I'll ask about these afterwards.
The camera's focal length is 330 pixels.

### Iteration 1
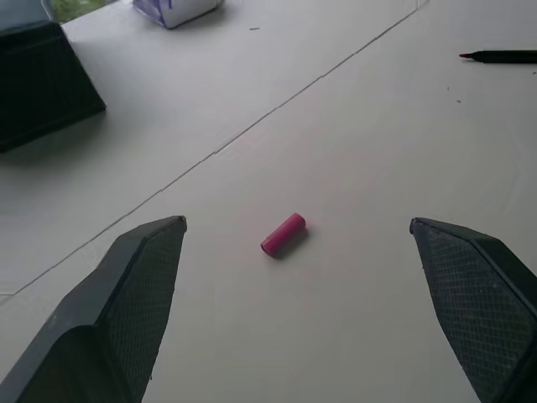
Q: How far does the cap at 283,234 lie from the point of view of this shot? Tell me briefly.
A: Approximately 21.0 centimetres.
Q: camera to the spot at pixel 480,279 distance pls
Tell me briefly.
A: It's roughly 7.0 centimetres from the lens.
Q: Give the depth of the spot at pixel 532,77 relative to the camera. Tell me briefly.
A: 28.3 centimetres from the camera.

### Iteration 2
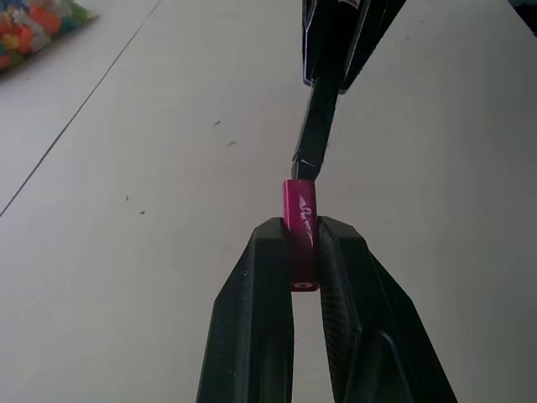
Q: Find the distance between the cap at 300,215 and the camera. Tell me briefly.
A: Looks like 9.5 centimetres.
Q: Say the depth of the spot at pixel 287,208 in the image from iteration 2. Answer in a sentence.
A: The camera is 9.6 centimetres from the spot at pixel 287,208 in the image from iteration 2.
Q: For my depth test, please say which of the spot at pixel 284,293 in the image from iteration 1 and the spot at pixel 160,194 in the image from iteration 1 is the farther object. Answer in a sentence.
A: The more distant is the spot at pixel 160,194 in the image from iteration 1.
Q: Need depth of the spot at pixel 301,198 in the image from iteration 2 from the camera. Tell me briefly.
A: 9.6 centimetres or so.
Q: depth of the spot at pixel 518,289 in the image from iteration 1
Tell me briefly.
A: It's roughly 6.2 centimetres from the lens.
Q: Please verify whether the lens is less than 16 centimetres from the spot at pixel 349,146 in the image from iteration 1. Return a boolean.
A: False
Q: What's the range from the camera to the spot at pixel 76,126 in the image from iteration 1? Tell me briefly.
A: Somewhere near 31.1 centimetres.
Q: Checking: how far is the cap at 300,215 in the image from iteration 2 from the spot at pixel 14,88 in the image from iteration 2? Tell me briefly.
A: I get 38.1 centimetres.
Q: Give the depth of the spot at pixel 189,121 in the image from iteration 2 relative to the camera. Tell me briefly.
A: I'd say 24.2 centimetres.
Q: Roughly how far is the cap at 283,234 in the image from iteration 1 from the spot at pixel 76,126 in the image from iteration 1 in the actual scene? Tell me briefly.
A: About 23.7 centimetres.
